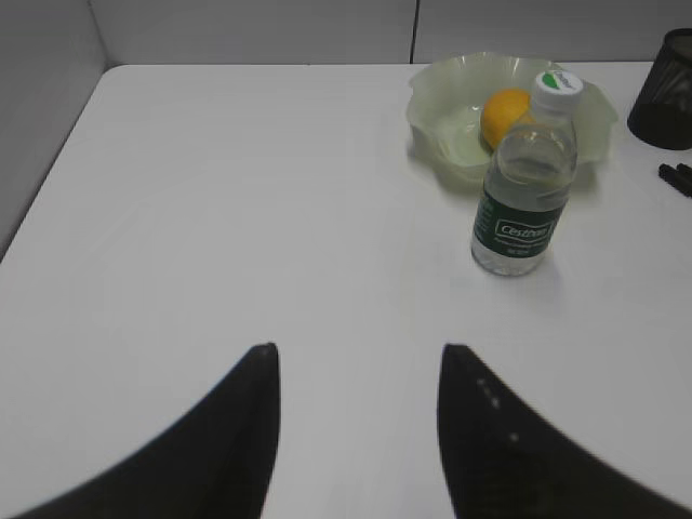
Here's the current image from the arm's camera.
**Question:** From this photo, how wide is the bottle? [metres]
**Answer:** around 0.059m

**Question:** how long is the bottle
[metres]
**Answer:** around 0.171m

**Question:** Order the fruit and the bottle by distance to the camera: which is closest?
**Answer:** the bottle

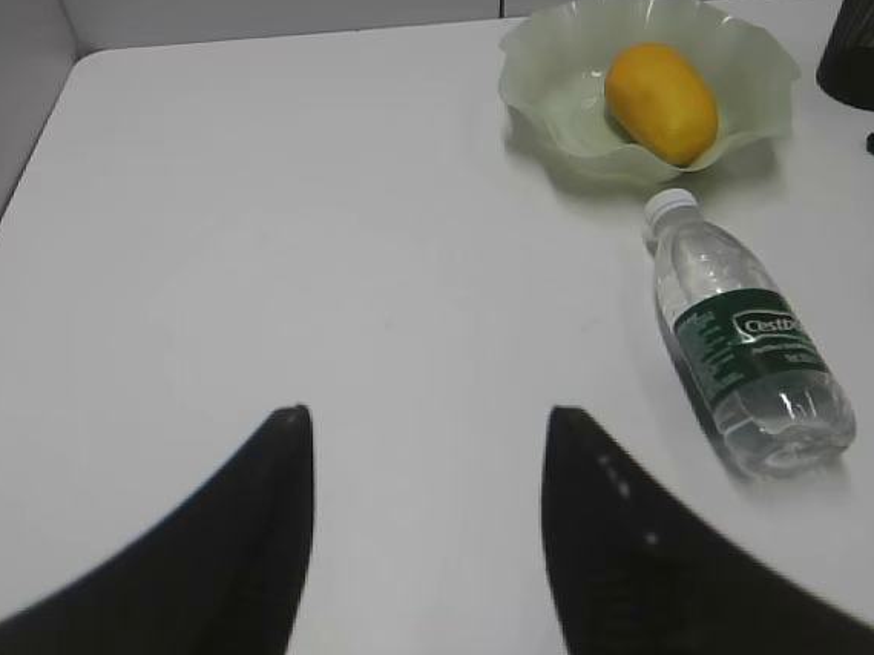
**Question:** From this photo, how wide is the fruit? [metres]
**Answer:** around 0.064m

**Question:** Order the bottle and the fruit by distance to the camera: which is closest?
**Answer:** the bottle

